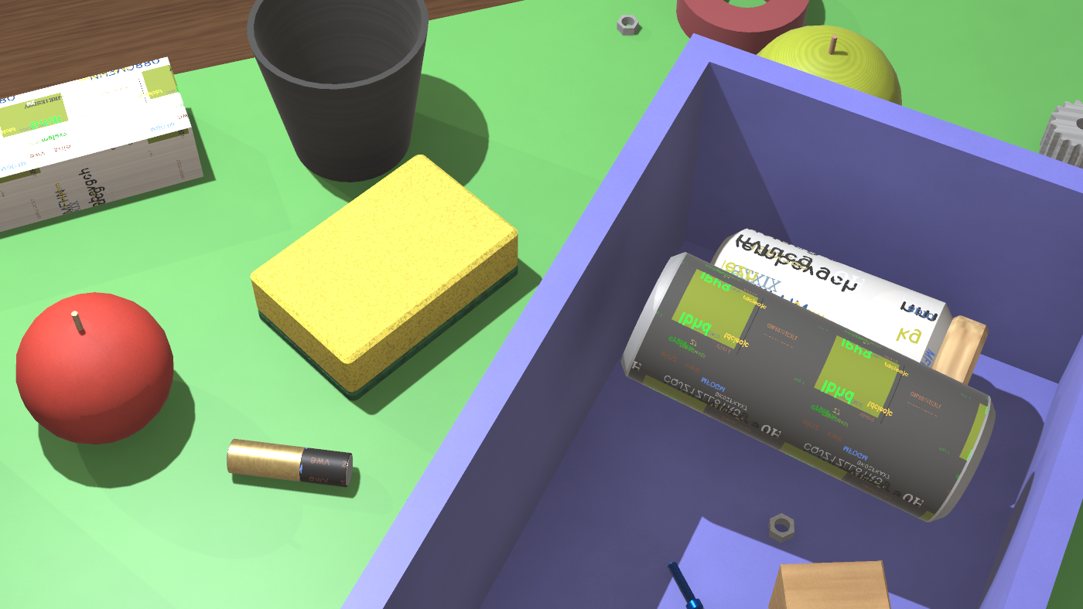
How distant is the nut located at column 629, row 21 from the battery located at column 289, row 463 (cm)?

Approximately 30.7 centimetres.

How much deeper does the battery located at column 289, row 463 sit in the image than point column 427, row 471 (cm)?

Approximately 12.4 centimetres.

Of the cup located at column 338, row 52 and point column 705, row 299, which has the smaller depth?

Point column 705, row 299.

